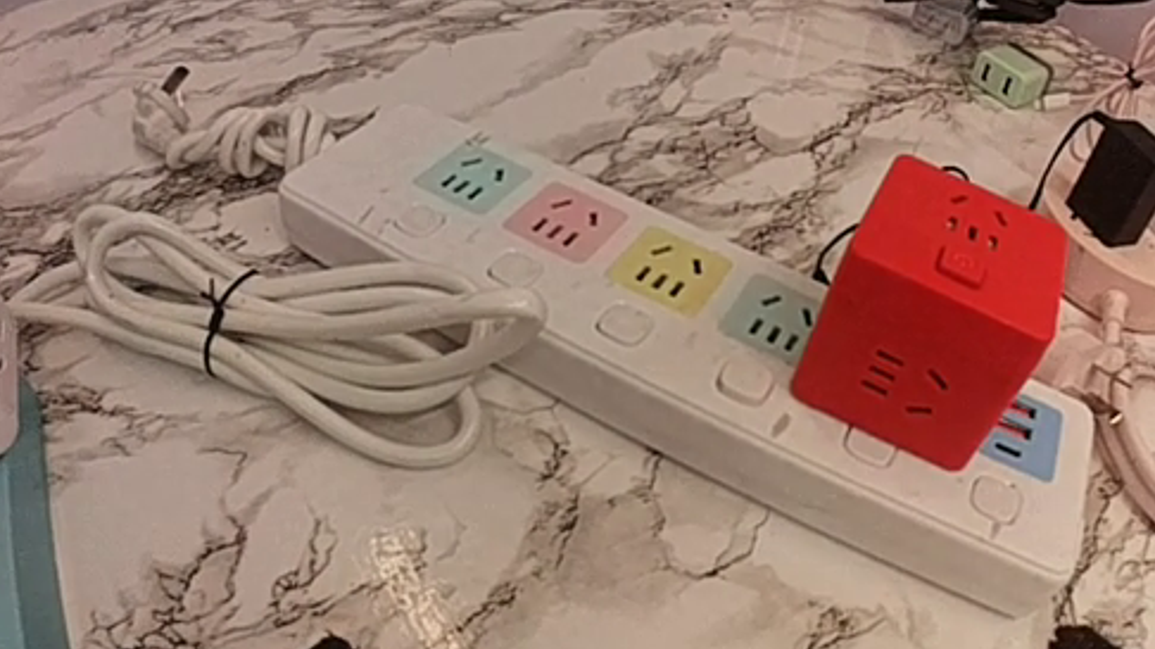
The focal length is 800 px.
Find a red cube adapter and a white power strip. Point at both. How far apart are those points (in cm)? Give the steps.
Red cube adapter: at (939, 310), depth ≈ 19.7 cm
White power strip: at (676, 334), depth ≈ 25.0 cm
Difference in the image plane ≈ 6.9 cm
Depth difference = 25.0 − 19.7 = 5.3 cm
Total distance = √(difference in the image plane² + depth difference²) = √(6.9² + 5.3²) = 8.7 cm
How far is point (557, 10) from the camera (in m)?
0.48
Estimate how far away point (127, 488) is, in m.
0.20
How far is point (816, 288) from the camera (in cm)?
27.7
